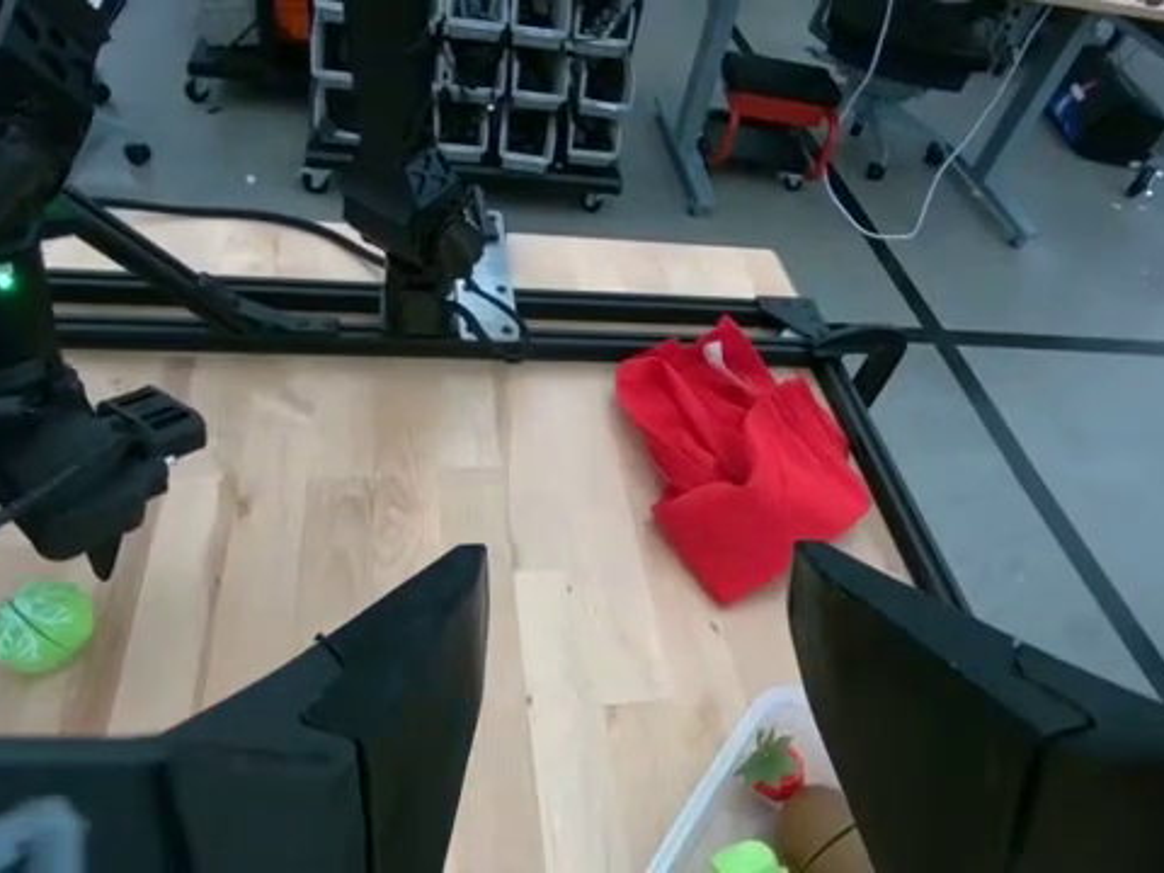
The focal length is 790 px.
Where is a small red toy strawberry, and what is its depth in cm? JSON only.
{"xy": [769, 767], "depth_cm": 44.8}
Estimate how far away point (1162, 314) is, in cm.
249.9
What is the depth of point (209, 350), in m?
0.622
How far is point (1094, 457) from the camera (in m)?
1.967
